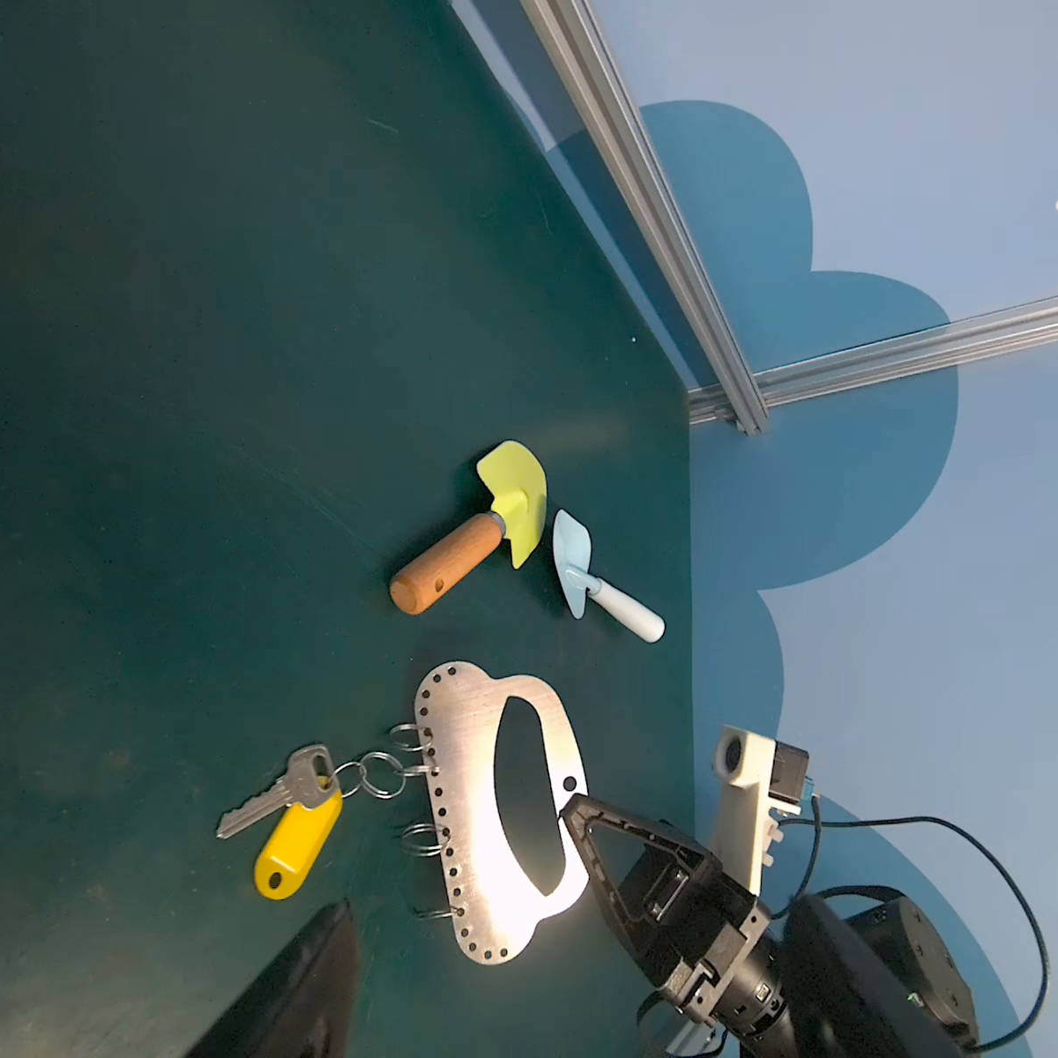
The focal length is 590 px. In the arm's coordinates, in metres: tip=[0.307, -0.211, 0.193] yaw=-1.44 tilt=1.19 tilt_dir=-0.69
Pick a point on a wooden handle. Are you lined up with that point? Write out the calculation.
Wooden handle: pixel (468, 545)
Where the gripper would land if it went straight down: (41, 838)
Offset right in the picture ≈ 0.162 m
Offset up in the picture ≈ 0.120 m
Picture right, in the arm's axes = (cos(yaw), sin(yaw)) = (cos(-1.44), sin(-1.44)) = (0.130, -0.991)
Picture up, in the arm's axes = (-sin(yaw), cos(yaw)) = (0.991, 0.130)
Move = offset right × picture right + offset up × picture up = 0.162 × (0.130, -0.991) + 0.120 × (0.991, 0.130) = (0.140, -0.145) m
Goal = tip + move = (0.307, -0.211) + (0.140, -0.145) = (0.447, -0.356) m
Distance to move = √(0.140² + (-0.145)²) = 0.202 m
Lined up (within 0.02 m)? 0.202 ≥ 0.02, so no
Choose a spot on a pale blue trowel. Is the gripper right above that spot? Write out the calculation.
Pale blue trowel: pixel (579, 582)
Where the gripper would land if it went straight down: (41, 838)
Offset right in the picture ≈ 0.317 m
Offset up in the picture ≈ 0.132 m
Picture right, in the arm's axes = (cos(yaw), sin(yaw)) = (cos(-1.44), sin(-1.44)) = (0.130, -0.991)
Picture up, in the arm's axes = (-sin(yaw), cos(yaw)) = (0.991, 0.130)
Move = offset right × picture right + offset up × picture up = 0.317 × (0.130, -0.991) + 0.132 × (0.991, 0.130) = (0.172, -0.297) m
Goal = tip + move = (0.307, -0.211) + (0.172, -0.297) = (0.479, -0.508) m
Distance to move = √(0.172² + (-0.297)²) = 0.343 m
Lined up (within 0.02 m)? 0.343 ≥ 0.02, so no
